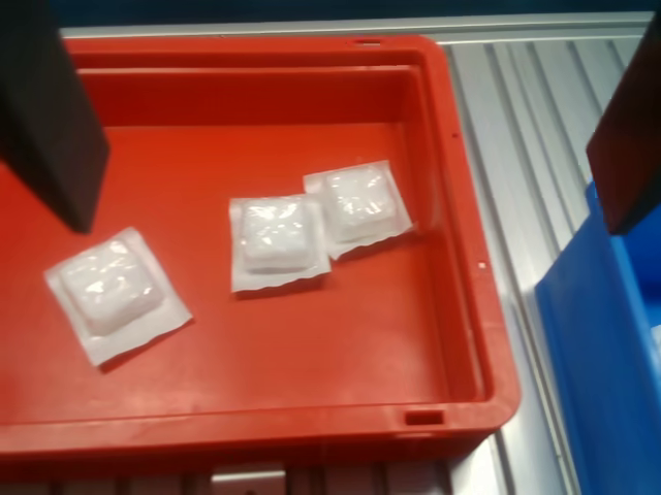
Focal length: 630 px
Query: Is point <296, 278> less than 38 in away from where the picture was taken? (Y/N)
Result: Y
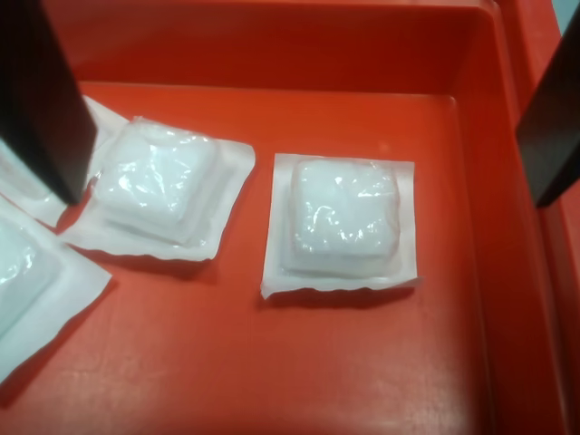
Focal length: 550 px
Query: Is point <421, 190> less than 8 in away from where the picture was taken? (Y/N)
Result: N
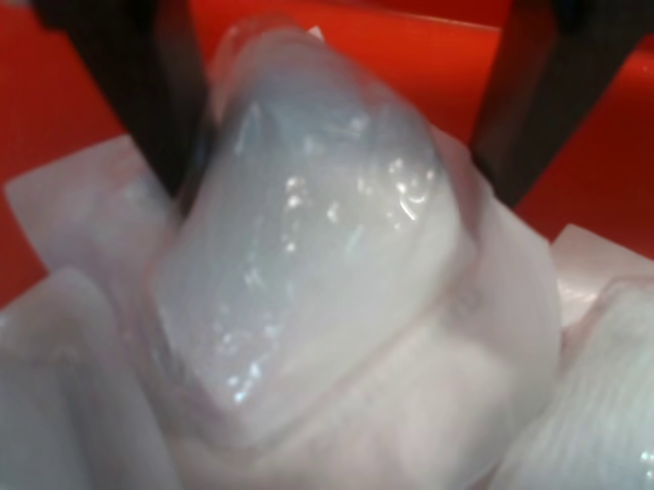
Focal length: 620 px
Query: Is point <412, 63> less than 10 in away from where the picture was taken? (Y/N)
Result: Y
